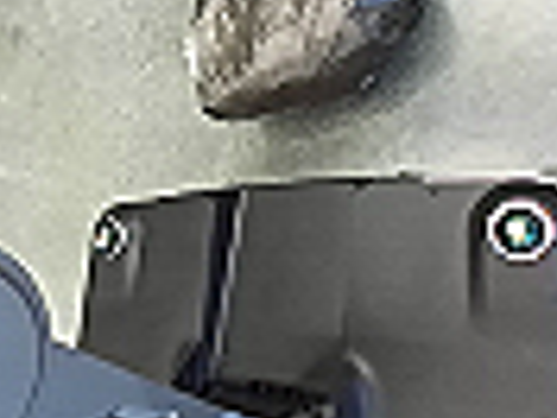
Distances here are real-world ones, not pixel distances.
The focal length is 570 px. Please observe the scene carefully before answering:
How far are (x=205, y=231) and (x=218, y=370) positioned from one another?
0.170m

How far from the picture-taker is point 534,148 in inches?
30.42

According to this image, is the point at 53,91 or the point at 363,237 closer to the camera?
the point at 363,237

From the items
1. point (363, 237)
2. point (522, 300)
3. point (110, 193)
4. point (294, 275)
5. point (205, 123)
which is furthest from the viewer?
point (110, 193)

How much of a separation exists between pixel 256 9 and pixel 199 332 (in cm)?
44.5

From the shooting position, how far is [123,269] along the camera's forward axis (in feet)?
2.590

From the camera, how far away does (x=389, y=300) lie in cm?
57.1

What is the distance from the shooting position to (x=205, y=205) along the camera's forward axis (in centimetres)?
73.6

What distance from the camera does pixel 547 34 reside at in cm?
77.1

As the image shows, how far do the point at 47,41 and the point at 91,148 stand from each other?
0.330 m

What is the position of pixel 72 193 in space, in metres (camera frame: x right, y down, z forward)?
(-0.461, -0.036, 1.281)

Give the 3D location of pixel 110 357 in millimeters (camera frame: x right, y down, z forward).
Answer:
(-223, 198, 773)

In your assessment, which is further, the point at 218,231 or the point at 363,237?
the point at 218,231

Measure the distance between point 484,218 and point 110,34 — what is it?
0.983 m

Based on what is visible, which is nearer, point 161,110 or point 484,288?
point 484,288

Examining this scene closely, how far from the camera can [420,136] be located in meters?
0.853

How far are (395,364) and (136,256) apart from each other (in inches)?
15.32

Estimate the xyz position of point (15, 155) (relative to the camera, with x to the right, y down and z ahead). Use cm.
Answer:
(-64.9, -13.4, 140.5)

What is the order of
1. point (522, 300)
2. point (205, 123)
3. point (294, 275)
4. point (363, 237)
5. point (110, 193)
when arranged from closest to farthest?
1. point (522, 300)
2. point (363, 237)
3. point (294, 275)
4. point (205, 123)
5. point (110, 193)

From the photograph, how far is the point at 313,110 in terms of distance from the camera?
95.2cm

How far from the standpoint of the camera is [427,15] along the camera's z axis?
33.71 inches

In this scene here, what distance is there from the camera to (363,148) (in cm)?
90.0

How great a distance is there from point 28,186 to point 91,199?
23.7cm
